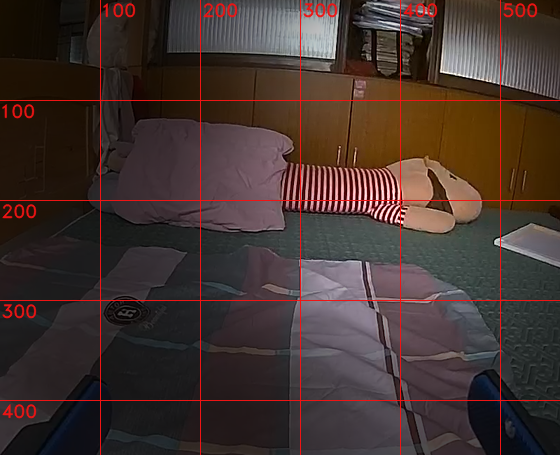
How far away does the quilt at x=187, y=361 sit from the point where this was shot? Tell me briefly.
Maybe 57.8 cm.
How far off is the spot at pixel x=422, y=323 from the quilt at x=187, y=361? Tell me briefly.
approx 40.8 cm
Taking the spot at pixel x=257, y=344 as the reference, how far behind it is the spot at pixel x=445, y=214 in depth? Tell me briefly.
I'd say 66.4 cm.
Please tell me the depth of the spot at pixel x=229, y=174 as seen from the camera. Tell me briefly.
It's about 124.4 cm away.
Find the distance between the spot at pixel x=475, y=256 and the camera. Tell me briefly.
The depth is 107.9 cm.
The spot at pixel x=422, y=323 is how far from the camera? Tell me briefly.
The camera is 71.8 cm from the spot at pixel x=422, y=323.
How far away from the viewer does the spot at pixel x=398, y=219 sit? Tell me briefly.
Around 130.4 cm.
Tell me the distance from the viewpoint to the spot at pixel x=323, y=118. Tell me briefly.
That's 166.1 cm.
